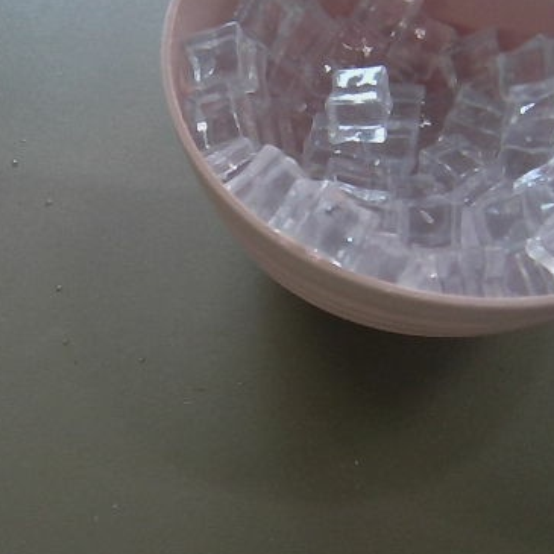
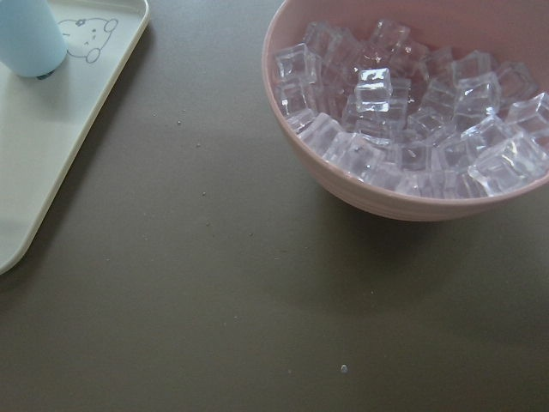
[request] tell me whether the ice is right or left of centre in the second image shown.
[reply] right
